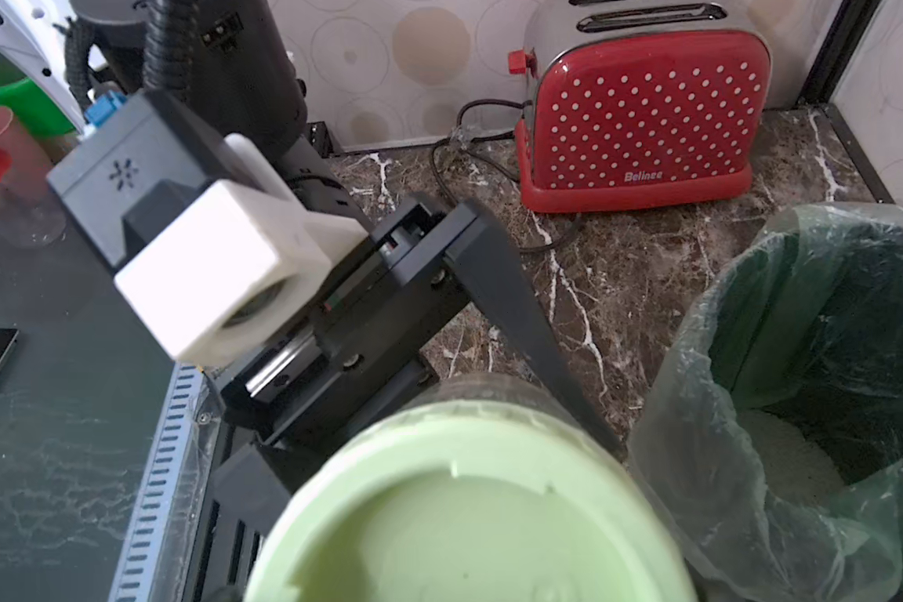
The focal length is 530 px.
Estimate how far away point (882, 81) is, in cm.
66.4
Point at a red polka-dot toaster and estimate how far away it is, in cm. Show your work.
Position in the image: (644, 63)
Endpoints: (527, 104), (768, 80)
Span in the image = sqrt((768 - 527)^2 + (104 - 80)^2) = 242 px
Physical span: about 24.6 cm
Distance = focal length * physical span / span in the image = 530 * 24.6 / 242 = 53.9 cm
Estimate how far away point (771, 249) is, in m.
0.31
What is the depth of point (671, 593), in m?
0.08
